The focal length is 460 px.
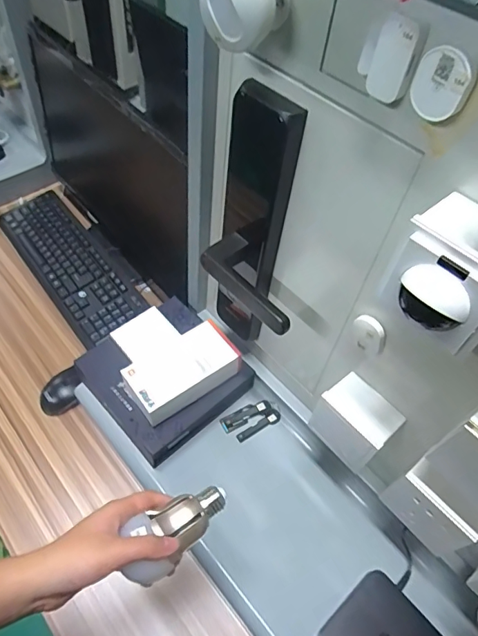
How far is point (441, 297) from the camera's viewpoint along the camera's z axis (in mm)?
323

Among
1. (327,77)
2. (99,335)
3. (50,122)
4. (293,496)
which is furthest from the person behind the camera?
(50,122)

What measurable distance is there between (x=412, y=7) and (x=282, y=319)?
0.287 meters

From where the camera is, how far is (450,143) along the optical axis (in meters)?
0.337

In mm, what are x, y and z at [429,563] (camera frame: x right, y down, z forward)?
(254, 329, 617)

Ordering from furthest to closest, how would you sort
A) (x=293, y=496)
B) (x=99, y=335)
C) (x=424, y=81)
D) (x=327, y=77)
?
1. (x=99, y=335)
2. (x=293, y=496)
3. (x=327, y=77)
4. (x=424, y=81)

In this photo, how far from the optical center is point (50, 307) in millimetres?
979

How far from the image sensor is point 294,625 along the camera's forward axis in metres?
0.696

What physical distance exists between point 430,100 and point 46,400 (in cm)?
69.9

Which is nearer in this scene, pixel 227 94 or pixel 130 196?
pixel 227 94

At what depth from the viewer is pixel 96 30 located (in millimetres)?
1095

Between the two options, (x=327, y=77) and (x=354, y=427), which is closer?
(x=327, y=77)

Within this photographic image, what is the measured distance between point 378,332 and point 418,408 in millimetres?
147

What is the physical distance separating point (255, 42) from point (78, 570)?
1.469 ft

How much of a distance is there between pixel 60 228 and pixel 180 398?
1.823 ft

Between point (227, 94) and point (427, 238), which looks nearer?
point (427, 238)

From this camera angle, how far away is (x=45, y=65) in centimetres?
101.0

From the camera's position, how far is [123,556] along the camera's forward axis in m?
0.373

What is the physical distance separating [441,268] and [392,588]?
0.452 meters

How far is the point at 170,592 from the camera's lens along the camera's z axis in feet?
2.500

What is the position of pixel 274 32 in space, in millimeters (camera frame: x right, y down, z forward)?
(31, -250, 404)

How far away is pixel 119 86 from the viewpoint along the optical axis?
3.893ft

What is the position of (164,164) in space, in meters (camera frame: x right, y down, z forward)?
(-0.193, -0.398, 1.191)
